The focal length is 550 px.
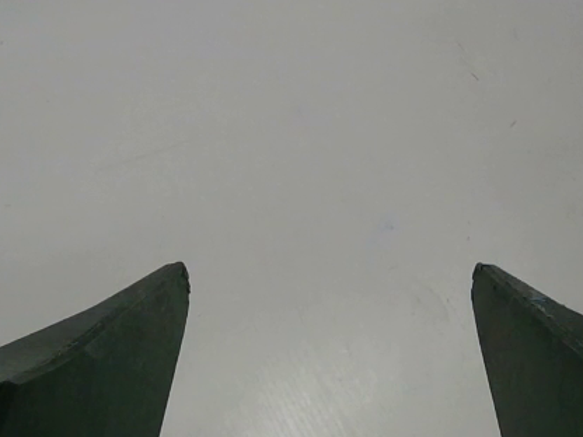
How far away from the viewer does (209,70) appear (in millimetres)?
515

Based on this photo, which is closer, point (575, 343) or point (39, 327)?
point (575, 343)

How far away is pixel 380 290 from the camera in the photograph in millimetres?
467

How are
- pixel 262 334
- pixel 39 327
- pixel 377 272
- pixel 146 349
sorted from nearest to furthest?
pixel 146 349 → pixel 39 327 → pixel 262 334 → pixel 377 272

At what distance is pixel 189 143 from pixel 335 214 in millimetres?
138

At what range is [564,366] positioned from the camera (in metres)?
0.088

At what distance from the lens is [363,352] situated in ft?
1.449

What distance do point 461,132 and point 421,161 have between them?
0.067 m

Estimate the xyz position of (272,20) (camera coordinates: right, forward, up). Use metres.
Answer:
(-0.020, 0.560, 0.198)

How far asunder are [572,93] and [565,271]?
0.776ft

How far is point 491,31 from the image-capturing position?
64.0 centimetres

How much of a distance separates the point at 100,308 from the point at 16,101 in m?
0.404

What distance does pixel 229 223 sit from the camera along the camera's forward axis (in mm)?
459

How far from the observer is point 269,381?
416 millimetres

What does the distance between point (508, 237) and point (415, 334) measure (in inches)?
5.71

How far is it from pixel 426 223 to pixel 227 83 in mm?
222

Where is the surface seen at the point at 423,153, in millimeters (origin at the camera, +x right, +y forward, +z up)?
(128, 539, 63)

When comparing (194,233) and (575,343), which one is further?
(194,233)

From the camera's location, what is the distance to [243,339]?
1.389ft

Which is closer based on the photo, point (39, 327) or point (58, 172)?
point (39, 327)

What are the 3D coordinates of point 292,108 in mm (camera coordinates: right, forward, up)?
(-1, 521, 102)

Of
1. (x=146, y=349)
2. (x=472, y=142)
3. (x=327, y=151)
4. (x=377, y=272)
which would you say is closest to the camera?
(x=146, y=349)

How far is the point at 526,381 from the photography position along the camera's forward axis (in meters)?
0.107
